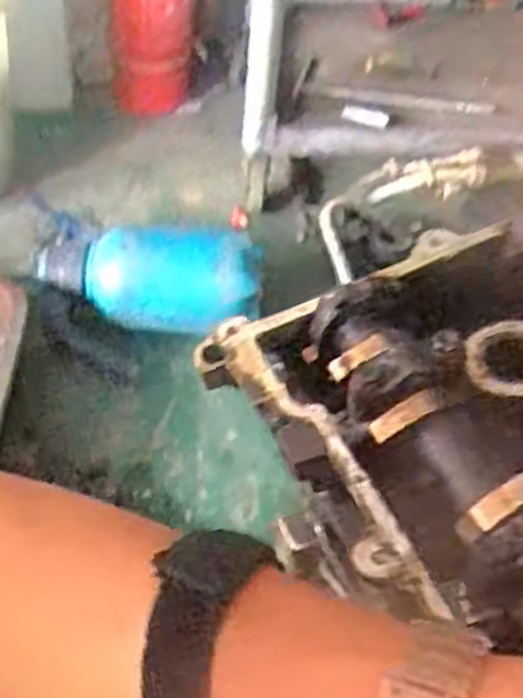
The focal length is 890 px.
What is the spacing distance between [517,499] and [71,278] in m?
0.838

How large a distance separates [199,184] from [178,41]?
292 mm

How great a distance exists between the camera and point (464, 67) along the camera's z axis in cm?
139.7

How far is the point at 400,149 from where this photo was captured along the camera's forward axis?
1.285 metres

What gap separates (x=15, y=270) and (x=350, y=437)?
847 mm

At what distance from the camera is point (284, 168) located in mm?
1313

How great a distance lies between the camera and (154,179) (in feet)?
4.461

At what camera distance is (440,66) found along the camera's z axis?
1400 millimetres

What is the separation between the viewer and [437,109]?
131.0cm

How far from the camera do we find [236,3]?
4.739ft

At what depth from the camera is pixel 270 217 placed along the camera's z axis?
1.330 meters

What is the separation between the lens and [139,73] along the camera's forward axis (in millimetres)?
1509

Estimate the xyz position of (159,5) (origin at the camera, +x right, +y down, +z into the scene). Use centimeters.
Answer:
(-16.8, -53.6, 143.3)

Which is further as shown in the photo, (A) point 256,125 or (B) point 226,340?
(A) point 256,125

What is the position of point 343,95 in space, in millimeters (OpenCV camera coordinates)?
(105, -351, 1303)

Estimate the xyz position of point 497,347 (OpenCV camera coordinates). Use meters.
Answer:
(0.097, 0.001, 0.399)

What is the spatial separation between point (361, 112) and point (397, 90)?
0.346ft

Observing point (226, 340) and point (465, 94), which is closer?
point (226, 340)

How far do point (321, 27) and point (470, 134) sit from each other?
43.6cm

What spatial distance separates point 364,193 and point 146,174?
1.120ft
